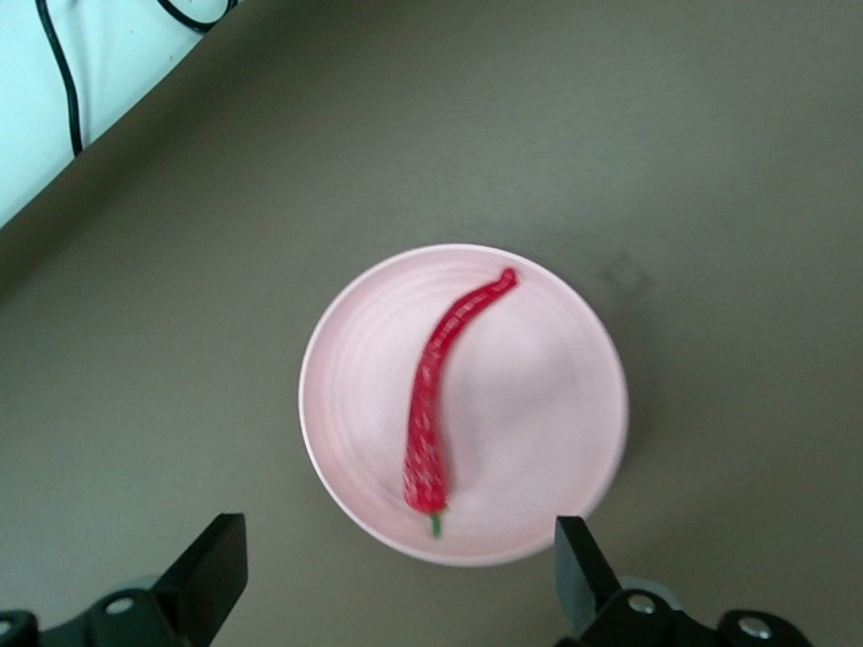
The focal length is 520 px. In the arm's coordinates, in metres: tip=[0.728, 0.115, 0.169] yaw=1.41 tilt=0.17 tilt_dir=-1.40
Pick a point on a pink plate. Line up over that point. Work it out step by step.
Pink plate: pixel (534, 384)
Going straight down, the gripper lands at: (463, 388)
Gap right in the picture ≈ 0.045 m
Gap up in the picture ≈ 0.003 m
Picture right, in the arm's axes = (cos(yaw), sin(yaw)) = (cos(1.41), sin(1.41)) = (0.160, 0.987)
Picture up, in the arm's axes = (-sin(yaw), cos(yaw)) = (-0.987, 0.160)
Move = gap right * picture right + gap up * picture up = 0.045 * (0.160, 0.987) + 0.003 * (-0.987, 0.160) = (0.004, 0.045) m
Goal = tip + move = (0.728, 0.115) + (0.004, 0.045) = (0.732, 0.160) m
Distance to move = sqrt(0.004^2 + 0.045^2) = 0.045 m
Lined up before moving (within 0.02 m)? 0.045 >= 0.02, so no
